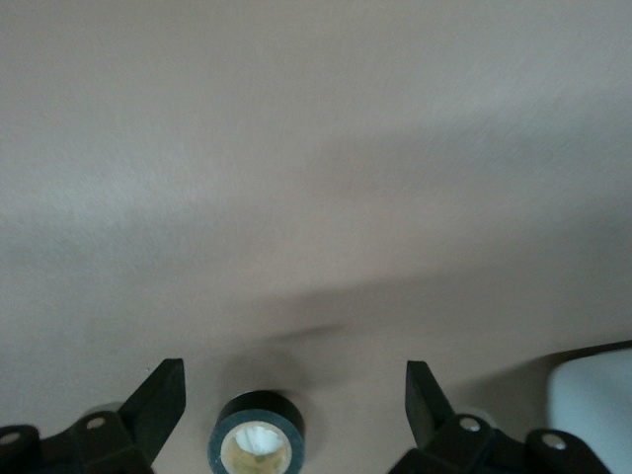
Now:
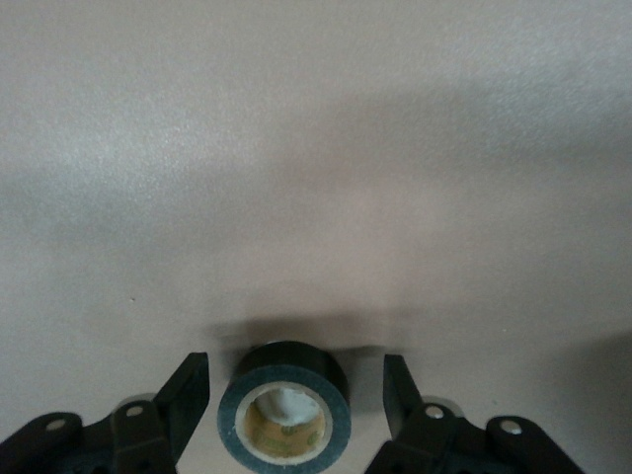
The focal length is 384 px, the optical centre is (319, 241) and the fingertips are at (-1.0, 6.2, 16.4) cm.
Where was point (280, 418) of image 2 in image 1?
[254, 449]
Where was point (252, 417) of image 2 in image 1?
[233, 449]
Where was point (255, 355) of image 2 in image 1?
[236, 402]
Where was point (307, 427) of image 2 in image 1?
[274, 455]
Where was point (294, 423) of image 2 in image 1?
[264, 452]
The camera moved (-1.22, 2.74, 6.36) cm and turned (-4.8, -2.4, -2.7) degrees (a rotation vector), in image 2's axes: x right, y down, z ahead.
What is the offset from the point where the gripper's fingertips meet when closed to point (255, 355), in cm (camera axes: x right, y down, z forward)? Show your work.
Same point in image 1: (236, 402)
Lens distortion: small
Corrected for the turn = (236, 402) rotated by (4.8, 2.4, 2.7) degrees = (248, 361)
Shift in x = 248 − 255 = -7 px, too small to triangulate
Estimated depth ≈ 14.5 cm
Right of the camera = (x − centre x) × depth / focal length = (255 − 319) × 14.5 / 384 = -2.4 cm
Down from the camera = (y − centre y) × depth / focal length = (355 − 241) × 14.5 / 384 = 4.3 cm
Offset = (right, down, depth) − fingertips = (-2.4, 4.3, 14.5) − (-1.0, 6.2, 16.4) = (-1.4, -1.9, -1.9) cm
Would closing now pinch that exact spot? no
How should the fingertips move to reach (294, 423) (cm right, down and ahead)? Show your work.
Same point in image 1: (264, 452)
Lens distortion: small, but there's too little parallax to triangulate reliably
Estimated depth ≈ 15.7 cm
Right of the camera = (x − centre x) × depth / focal length = (294 − 319) × 15.7 / 384 = -1.0 cm
Down from the camera = (y − centre y) × depth / focal length = (423 − 241) × 15.7 / 384 = 7.4 cm
Offset = (right, down, depth) − fingertips = (-1.0, 7.4, 15.7) − (-1.0, 6.2, 16.4) = (0.0, 1.2, -0.7) cm
Would closing now pinch that exact spot? maybe
